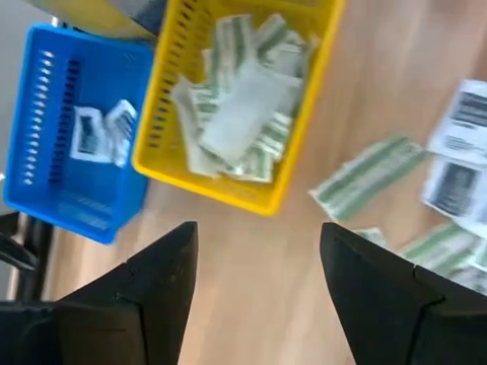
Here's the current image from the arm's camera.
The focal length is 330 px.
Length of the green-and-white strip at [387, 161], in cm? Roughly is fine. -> It measures roughly 8 centimetres.
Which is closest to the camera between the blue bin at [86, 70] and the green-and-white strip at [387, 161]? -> The green-and-white strip is closest.
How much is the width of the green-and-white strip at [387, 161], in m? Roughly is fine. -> 0.03 metres or so.
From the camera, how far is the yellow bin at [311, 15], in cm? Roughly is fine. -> It's about 23 centimetres away.
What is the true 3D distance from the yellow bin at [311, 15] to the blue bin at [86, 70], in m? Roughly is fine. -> I'd say 0.21 metres.
